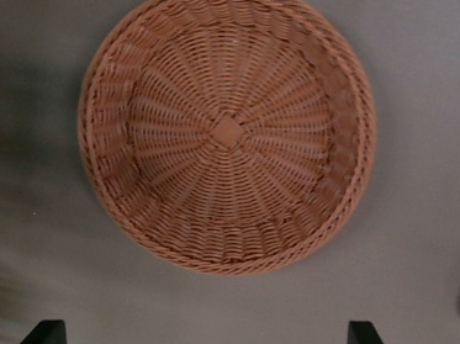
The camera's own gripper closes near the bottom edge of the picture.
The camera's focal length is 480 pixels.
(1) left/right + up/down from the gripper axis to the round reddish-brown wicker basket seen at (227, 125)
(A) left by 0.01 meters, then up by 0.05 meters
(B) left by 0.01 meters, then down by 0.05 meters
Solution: A
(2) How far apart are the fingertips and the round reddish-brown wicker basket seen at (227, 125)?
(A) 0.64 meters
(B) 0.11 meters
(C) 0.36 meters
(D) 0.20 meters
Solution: C
